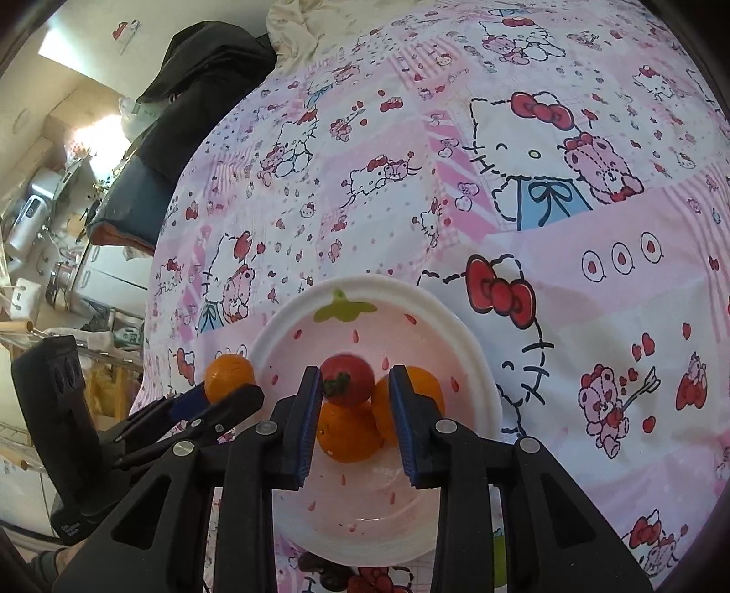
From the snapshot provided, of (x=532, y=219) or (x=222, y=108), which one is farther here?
(x=222, y=108)

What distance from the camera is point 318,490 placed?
17.4 centimetres

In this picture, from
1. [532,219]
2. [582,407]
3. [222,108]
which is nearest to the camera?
[582,407]

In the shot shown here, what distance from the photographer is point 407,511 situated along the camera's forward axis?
13.6 centimetres

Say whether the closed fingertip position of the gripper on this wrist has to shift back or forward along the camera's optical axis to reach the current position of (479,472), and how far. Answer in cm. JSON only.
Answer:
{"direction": "back", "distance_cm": 7.5}

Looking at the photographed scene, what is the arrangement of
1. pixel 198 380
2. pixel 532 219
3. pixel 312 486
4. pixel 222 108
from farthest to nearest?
pixel 222 108 → pixel 198 380 → pixel 312 486 → pixel 532 219

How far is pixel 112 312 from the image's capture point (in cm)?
166.7

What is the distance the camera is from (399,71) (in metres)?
0.247

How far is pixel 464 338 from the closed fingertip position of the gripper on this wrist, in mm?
60

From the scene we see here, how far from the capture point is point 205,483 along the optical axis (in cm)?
5.9

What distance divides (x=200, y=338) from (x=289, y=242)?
148mm

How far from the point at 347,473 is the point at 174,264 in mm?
362

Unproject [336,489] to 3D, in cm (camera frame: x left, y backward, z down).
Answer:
(1.2, -16.9, 13.3)

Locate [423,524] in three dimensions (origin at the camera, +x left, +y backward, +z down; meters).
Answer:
(-0.040, -0.120, 0.126)

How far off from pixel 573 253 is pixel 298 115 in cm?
39.5

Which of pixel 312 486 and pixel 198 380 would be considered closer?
pixel 312 486

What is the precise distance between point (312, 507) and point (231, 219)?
335mm

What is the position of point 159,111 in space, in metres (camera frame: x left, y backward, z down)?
(0.720, -0.664, -0.711)

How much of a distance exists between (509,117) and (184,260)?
41.2 cm

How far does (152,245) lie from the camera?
420 millimetres

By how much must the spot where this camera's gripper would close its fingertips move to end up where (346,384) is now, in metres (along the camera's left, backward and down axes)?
(0.005, -0.013, 0.006)

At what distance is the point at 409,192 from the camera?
7.68 inches

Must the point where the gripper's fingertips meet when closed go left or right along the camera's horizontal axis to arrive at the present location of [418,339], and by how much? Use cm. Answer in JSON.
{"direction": "right", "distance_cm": 3.8}

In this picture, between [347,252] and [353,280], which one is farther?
[347,252]

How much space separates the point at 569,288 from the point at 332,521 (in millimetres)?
208

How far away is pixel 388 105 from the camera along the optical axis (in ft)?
0.797

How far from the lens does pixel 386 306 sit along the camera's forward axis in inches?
7.05
